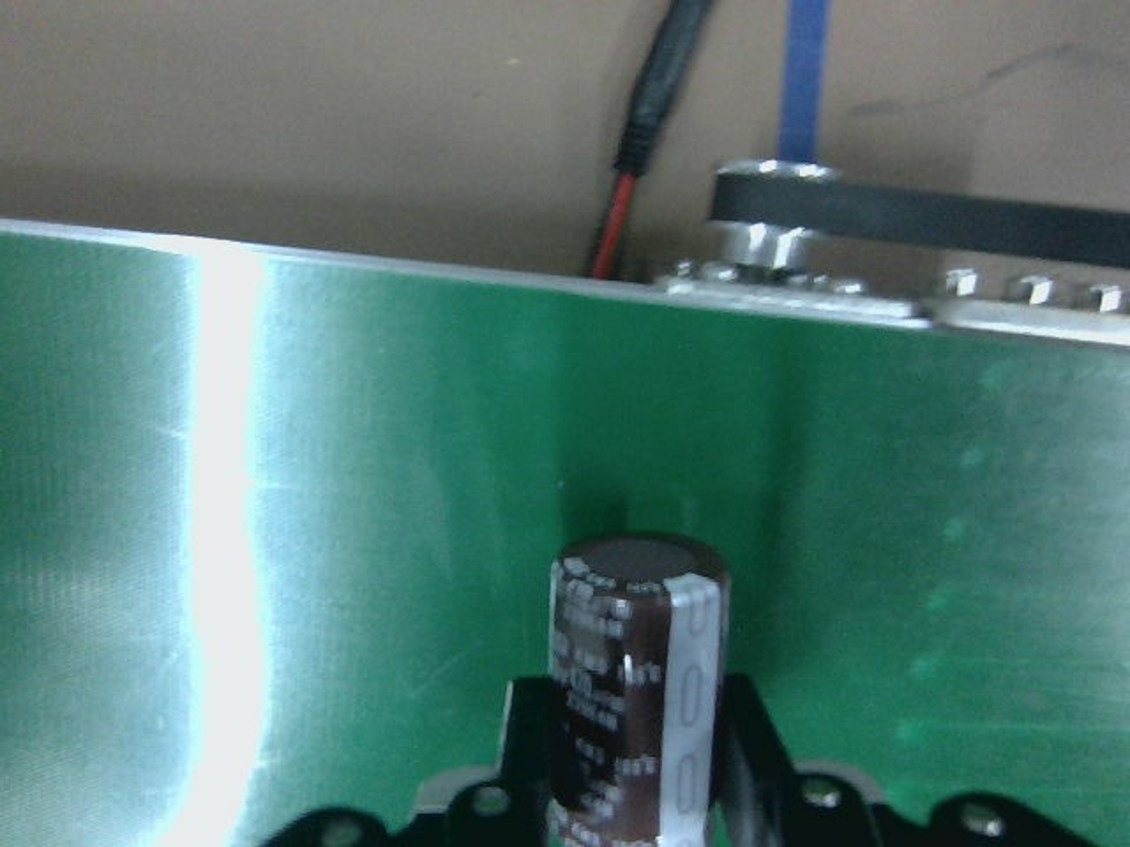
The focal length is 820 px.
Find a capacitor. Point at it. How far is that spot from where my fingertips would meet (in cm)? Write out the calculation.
Where the fingertips would meet: pixel (630, 724), depth: about 16.0 cm
Capacitor: pixel (638, 600), depth: about 13.0 cm
Forward = object depth - fingertip depth = 13.0 - 16.0 = -3.0 cm
Right of the fingertips: about -0.1 cm
Down from the fingertips: about -3.1 cm
Straight-line distance = sqrt(forward^2 + right^2 + down^2) = sqrt((-3.0)^2 + (-0.1)^2 + (-3.1)^2) = 4.3 cm
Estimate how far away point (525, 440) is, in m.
0.158
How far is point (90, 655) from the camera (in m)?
0.169
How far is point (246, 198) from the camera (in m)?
0.215
